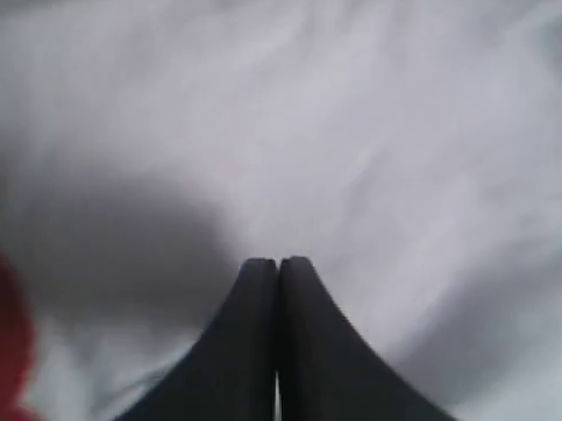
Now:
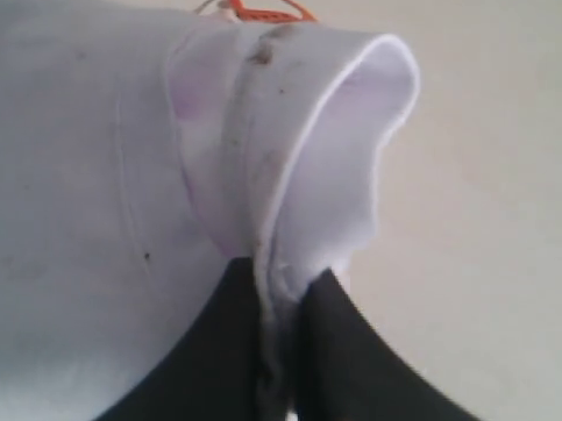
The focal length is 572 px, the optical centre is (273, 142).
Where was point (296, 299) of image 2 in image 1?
on the gripper
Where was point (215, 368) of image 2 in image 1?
on the gripper
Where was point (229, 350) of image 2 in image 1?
on the gripper
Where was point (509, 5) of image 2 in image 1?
out of view
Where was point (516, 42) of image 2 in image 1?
out of view
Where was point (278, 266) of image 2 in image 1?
moved
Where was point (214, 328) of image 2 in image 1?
on the gripper
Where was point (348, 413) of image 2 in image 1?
on the gripper
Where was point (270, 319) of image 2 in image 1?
on the gripper
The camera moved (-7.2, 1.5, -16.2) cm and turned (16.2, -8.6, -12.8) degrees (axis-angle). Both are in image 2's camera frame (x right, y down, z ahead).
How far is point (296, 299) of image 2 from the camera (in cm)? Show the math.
Same point in image 1: it moves with the camera, so can't triangulate
Depth ≈ 9.5 cm
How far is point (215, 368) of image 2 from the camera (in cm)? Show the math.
Same point in image 1: it moves with the camera, so can't triangulate
Depth ≈ 7.5 cm
